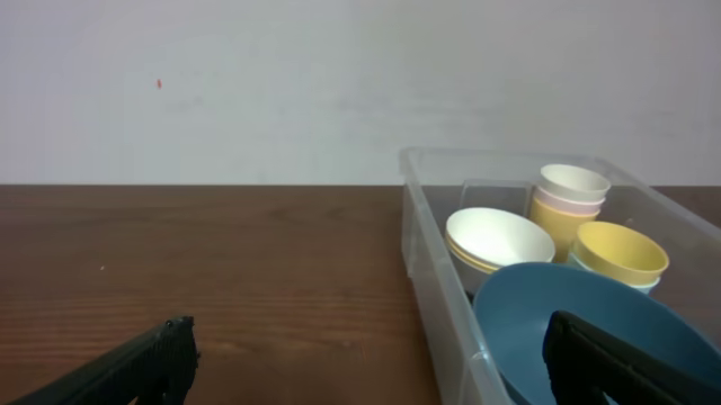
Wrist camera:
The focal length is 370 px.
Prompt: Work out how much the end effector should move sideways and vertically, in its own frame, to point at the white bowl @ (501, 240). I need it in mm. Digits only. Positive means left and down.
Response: [-163, 156]

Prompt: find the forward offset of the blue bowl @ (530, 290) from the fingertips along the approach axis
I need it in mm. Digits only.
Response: 185

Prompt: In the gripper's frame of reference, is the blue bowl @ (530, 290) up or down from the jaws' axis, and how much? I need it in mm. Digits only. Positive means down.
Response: 139

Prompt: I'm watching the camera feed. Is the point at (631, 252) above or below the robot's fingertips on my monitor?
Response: above

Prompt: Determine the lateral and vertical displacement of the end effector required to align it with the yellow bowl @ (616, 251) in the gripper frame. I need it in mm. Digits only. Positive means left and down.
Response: [-243, 122]

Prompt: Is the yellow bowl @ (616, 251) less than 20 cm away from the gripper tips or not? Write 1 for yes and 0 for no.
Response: 0

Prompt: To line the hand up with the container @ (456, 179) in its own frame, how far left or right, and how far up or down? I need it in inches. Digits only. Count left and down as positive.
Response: [-4.7, 4.2]

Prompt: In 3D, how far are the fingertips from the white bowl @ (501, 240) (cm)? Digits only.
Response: 37.3

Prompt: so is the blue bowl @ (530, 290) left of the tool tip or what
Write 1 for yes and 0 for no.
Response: 0

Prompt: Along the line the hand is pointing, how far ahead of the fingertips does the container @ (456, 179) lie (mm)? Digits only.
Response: 367

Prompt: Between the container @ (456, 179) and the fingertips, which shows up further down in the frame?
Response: the fingertips

